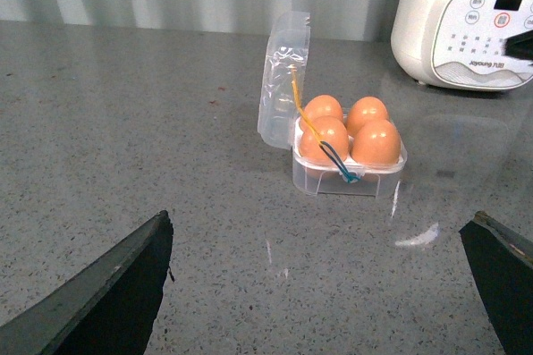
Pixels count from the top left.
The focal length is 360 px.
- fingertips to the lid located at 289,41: 0.189 m.
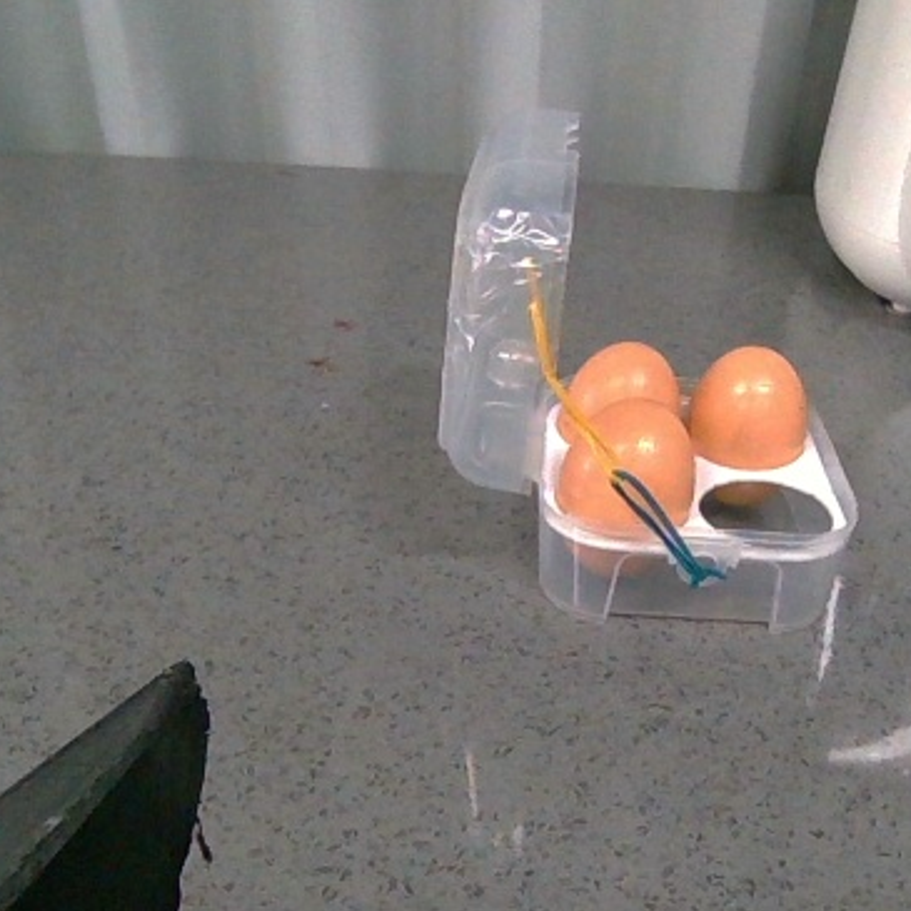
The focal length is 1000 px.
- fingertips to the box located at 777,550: 0.211 m.
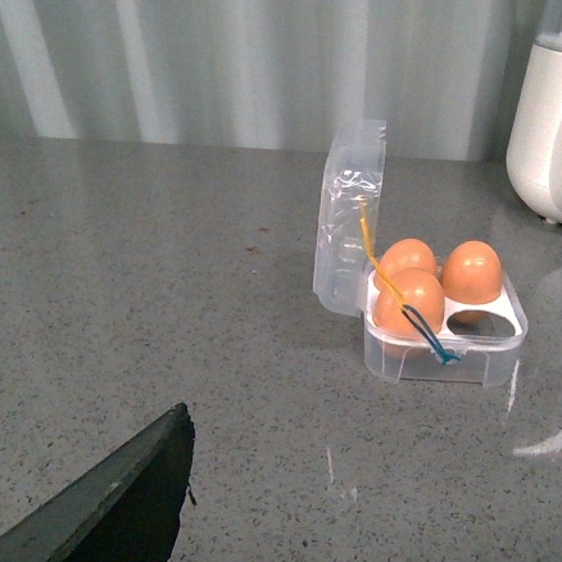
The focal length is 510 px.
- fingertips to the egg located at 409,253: 0.250 m.
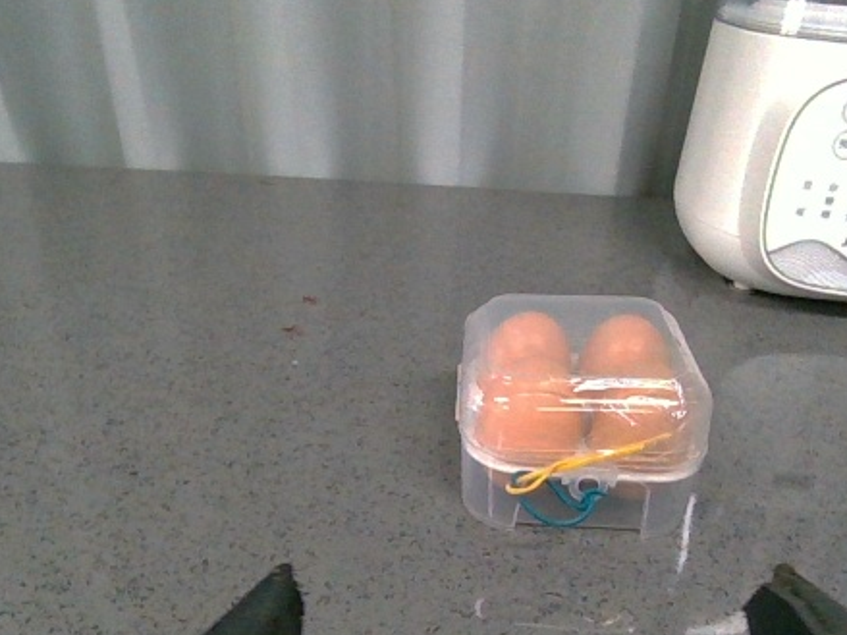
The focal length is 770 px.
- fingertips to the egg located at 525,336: 0.251 m.
